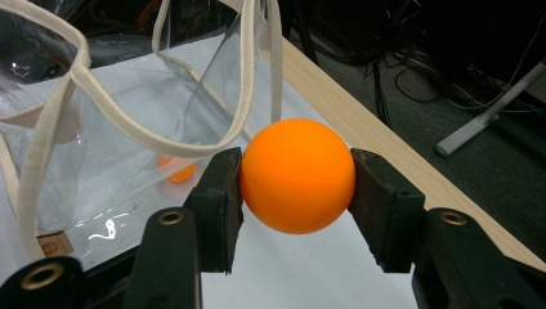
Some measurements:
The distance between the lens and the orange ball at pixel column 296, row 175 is 8 cm.
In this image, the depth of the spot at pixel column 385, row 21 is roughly 148 cm.
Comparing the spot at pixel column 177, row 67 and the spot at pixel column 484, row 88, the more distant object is the spot at pixel column 484, row 88.
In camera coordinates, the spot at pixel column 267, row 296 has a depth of 26 cm.
